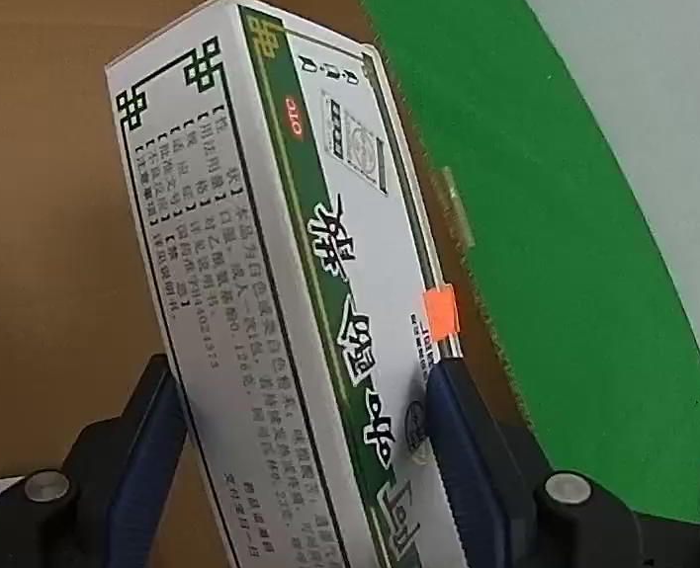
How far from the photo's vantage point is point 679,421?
0.467 m

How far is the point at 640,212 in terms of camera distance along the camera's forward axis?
559 millimetres

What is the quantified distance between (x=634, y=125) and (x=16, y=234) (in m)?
0.547

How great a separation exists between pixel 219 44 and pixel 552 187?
1.344 ft

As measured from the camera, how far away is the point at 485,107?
0.447m

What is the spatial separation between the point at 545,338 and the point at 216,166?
0.322m

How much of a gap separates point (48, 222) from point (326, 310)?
6.26 inches

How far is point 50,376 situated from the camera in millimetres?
193

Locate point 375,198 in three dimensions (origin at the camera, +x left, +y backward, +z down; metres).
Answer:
(-0.005, -0.123, -0.017)

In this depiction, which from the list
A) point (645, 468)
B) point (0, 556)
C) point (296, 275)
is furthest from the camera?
point (645, 468)

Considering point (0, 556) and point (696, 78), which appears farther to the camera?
point (696, 78)

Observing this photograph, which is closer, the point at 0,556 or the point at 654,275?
the point at 0,556

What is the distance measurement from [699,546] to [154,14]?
0.301 metres

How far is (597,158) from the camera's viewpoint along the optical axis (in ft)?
1.775

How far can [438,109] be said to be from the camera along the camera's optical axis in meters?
0.406

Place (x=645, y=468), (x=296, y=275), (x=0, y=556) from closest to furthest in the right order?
1. (x=0, y=556)
2. (x=296, y=275)
3. (x=645, y=468)

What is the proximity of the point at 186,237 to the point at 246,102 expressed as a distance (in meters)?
0.028

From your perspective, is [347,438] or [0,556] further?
[347,438]

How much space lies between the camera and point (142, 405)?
3.98 inches

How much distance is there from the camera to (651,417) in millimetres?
435

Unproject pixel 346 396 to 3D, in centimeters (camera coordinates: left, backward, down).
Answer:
(0.0, -10.1, 1.9)

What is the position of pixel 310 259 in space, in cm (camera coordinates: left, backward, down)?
(0.7, -10.1, -0.4)

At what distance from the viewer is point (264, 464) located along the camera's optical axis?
0.352ft
